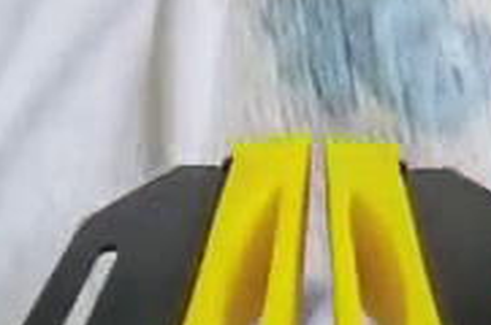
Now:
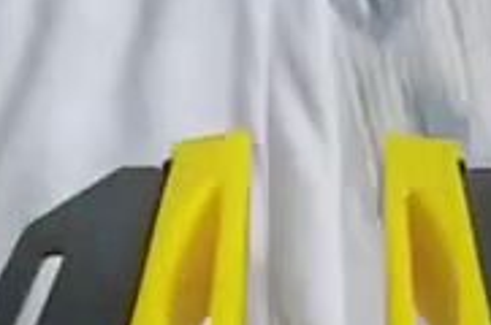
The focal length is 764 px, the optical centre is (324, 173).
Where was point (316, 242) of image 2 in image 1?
[185, 54]
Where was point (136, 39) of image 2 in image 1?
out of view
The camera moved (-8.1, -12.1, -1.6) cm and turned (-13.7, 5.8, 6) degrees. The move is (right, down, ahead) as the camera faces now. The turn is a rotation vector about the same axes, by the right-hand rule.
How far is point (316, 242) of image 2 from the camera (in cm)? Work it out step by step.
Match in image 1: (185, 54)
Lens distortion: small
With the camera's turn undone = (185, 54) rotated by (13.7, -5.8, -6) degrees = (67, -128)
Shift in y = -128 − 242 = -370 px
Pixels from centre = -128 − 173 = -301 px
Depth = (focal length × move down − pixels from centre × move ahead) / shift = (764 × (-12.1) − (-301) × (-1.6)) / (-370) = (-9244.4 − 481.6) / (-370) = -9726 / (-370) = 26.3 cm
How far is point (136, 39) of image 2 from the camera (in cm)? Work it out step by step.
Match in image 1: out of view, so can't triangulate
Estimated depth ≈ 26.0 cm
